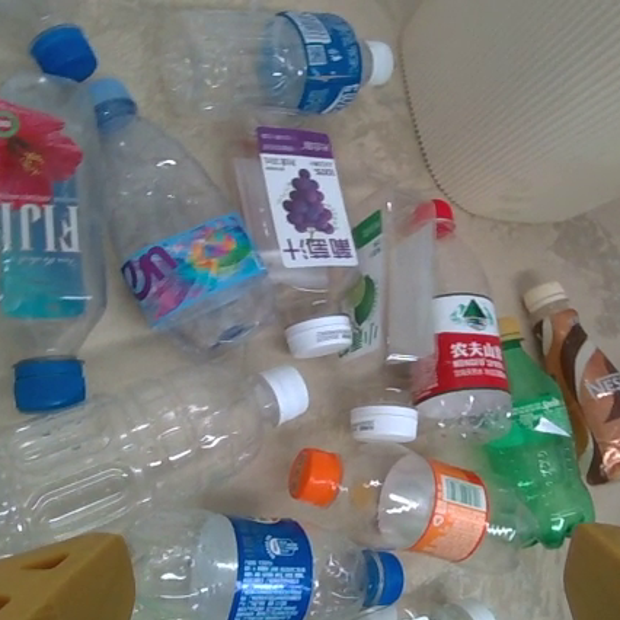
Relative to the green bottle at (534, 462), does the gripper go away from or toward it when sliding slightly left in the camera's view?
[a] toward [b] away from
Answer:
[b] away from
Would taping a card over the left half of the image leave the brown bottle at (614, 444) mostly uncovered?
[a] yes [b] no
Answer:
[a] yes
